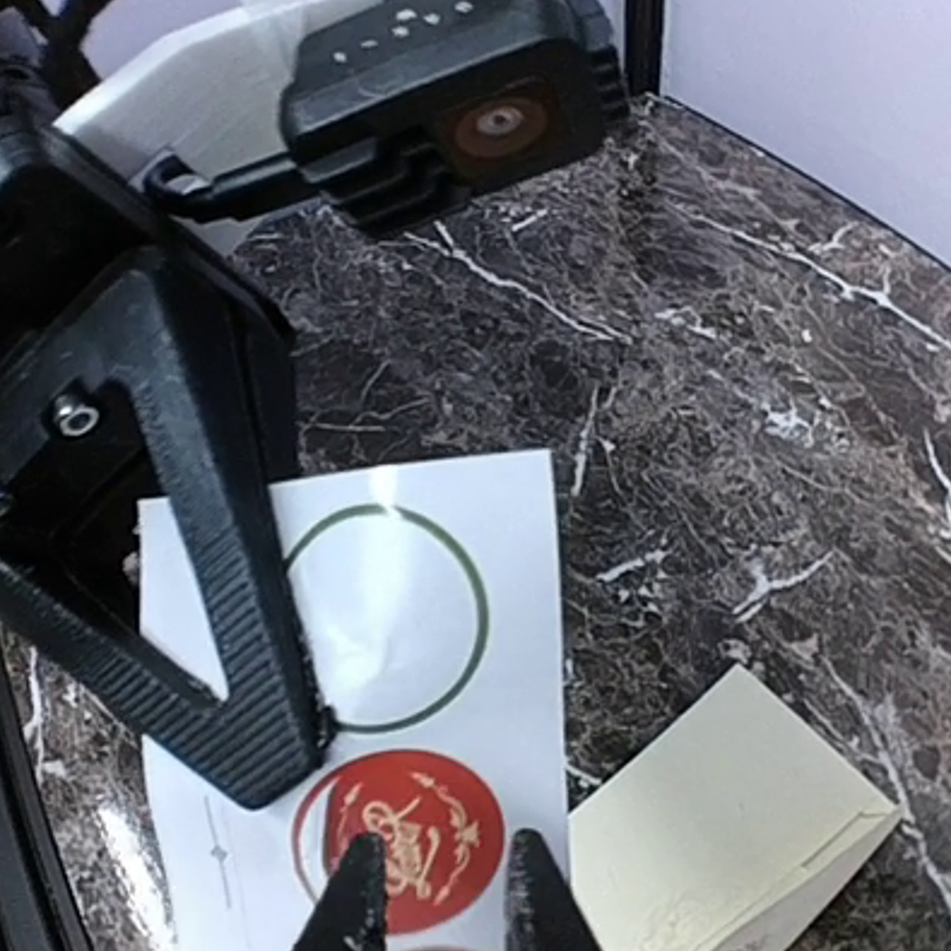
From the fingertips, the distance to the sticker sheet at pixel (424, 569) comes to 4.0 centimeters.
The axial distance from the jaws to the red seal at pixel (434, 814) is 1.3 centimeters.
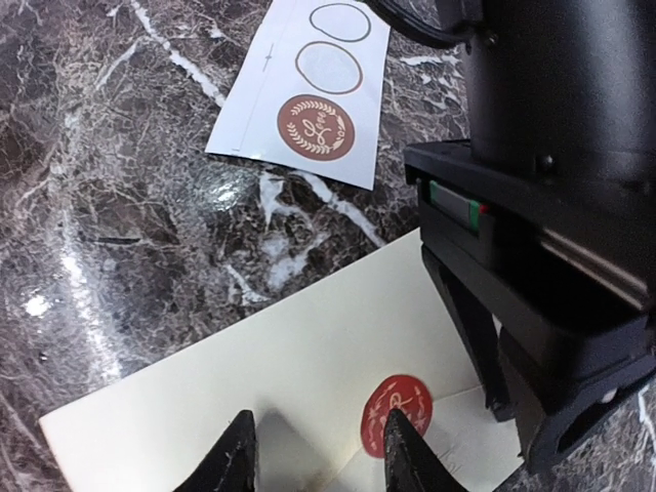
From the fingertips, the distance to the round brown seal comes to 10.9 centimeters.
